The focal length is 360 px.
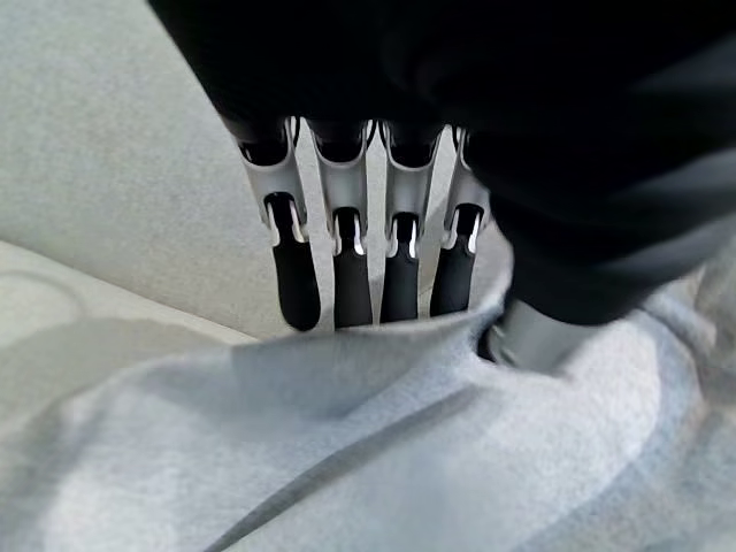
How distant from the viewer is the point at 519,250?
0.249 ft

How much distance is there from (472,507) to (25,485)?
0.127m

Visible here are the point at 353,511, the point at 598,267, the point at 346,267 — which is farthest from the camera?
the point at 346,267

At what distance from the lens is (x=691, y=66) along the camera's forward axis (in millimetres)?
41

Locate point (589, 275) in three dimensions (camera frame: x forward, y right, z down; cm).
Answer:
(7.1, 4.2, -0.4)

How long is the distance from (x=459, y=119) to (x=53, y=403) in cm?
17.3

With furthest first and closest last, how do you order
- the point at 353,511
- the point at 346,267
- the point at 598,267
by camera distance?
the point at 346,267
the point at 353,511
the point at 598,267

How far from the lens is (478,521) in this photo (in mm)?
106

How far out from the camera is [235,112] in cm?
7.4

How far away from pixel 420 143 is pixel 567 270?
2.29 inches

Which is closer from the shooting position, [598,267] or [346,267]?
[598,267]

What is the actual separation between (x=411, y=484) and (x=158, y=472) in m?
0.075

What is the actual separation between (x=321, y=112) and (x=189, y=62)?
25 mm

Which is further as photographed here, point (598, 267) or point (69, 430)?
point (69, 430)

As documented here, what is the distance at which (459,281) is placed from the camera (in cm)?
14.7

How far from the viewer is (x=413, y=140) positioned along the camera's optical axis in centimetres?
10.2

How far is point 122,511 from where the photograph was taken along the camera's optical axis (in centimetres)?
10.1

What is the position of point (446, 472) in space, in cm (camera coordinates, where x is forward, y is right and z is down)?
(10.7, 2.1, 5.2)

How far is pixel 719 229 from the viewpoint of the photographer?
0.059 meters

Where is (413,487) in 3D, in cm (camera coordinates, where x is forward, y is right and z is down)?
(10.6, 1.1, 5.6)

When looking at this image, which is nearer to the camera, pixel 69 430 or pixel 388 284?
pixel 69 430

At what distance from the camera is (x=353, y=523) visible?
0.331ft
